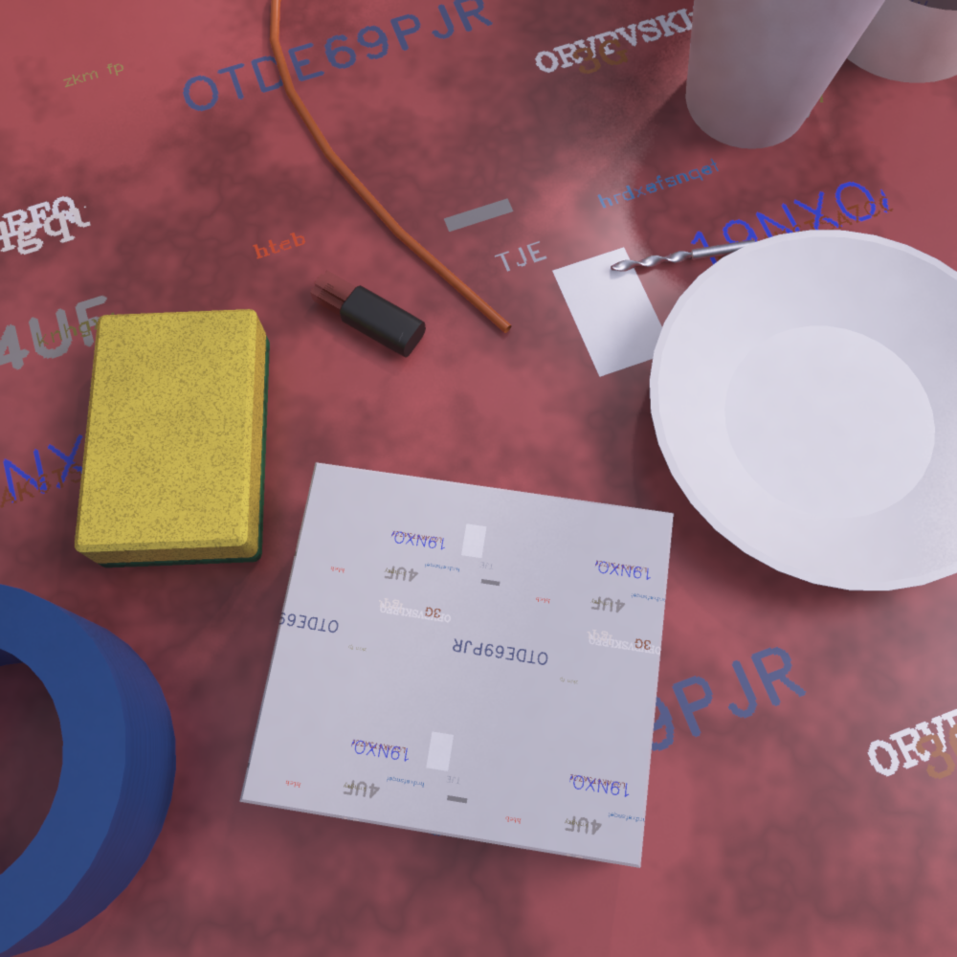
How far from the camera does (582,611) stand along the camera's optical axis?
0.30 metres

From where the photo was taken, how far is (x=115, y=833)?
0.929ft

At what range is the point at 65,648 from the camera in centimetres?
29.5

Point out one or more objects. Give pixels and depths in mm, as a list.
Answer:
- plate [818,407]: 365 mm
- sponge [175,440]: 341 mm

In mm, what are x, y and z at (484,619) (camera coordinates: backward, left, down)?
(-301, -2, 44)

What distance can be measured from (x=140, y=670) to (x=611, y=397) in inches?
7.75

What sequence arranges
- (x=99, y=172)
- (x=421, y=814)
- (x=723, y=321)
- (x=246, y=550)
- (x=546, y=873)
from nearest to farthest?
(x=421, y=814), (x=546, y=873), (x=246, y=550), (x=723, y=321), (x=99, y=172)

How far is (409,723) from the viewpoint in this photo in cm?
29.1

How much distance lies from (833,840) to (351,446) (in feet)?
0.71

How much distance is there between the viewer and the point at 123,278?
1.287 feet

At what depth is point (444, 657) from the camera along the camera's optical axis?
297 mm

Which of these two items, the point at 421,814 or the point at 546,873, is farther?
the point at 546,873

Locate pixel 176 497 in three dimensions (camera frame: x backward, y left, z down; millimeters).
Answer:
(-334, 105, 6)

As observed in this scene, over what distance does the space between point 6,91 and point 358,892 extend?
0.36 m

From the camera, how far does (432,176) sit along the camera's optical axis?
40.6 cm

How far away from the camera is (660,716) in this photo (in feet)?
1.09

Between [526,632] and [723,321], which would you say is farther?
[723,321]
